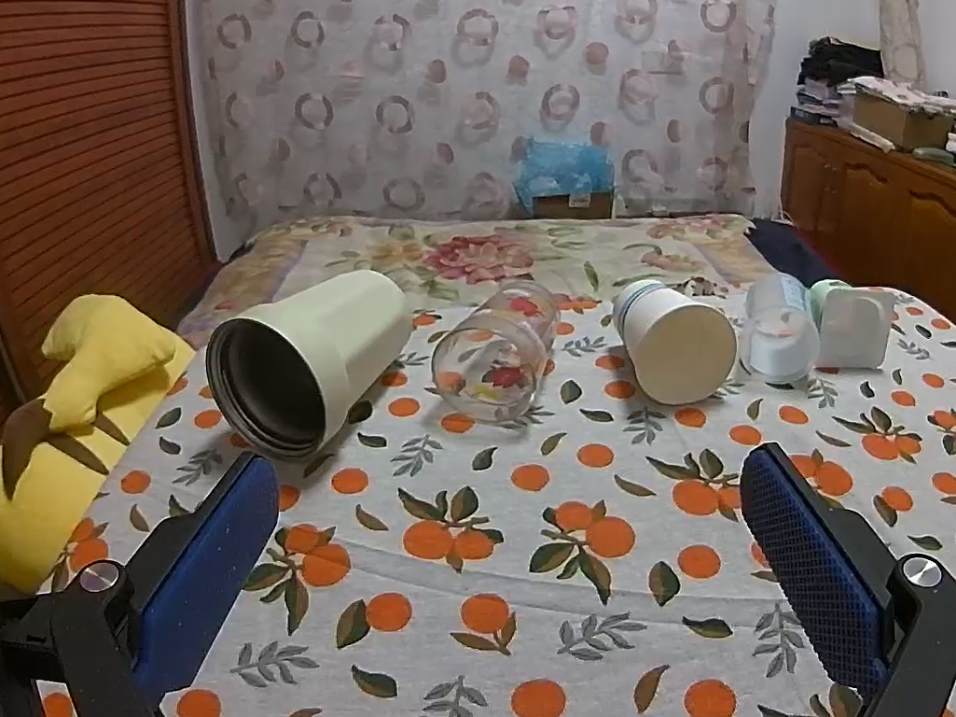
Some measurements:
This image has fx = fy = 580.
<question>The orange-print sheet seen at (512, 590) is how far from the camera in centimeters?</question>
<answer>24</answer>
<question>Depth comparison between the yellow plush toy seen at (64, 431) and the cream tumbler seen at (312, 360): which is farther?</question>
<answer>yellow plush toy</answer>
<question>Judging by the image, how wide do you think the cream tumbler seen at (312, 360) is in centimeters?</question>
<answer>8</answer>
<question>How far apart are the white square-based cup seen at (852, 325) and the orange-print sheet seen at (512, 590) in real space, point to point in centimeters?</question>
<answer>32</answer>
